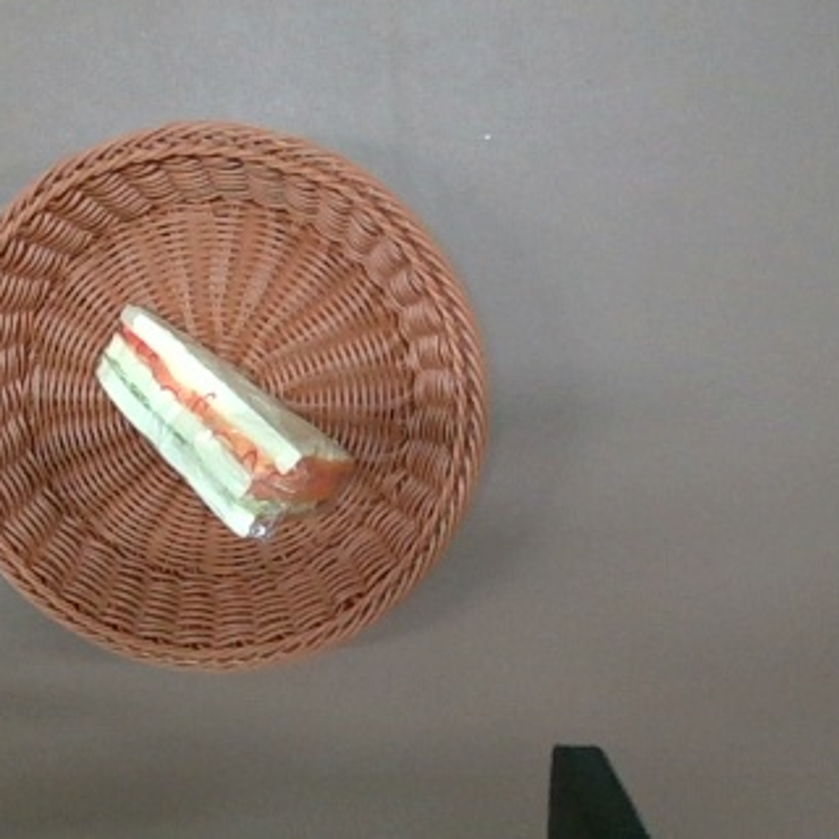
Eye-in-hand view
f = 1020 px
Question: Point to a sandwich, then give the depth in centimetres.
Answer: (218, 423), 50 centimeters

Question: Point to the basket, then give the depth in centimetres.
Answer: (27, 517), 57 centimeters

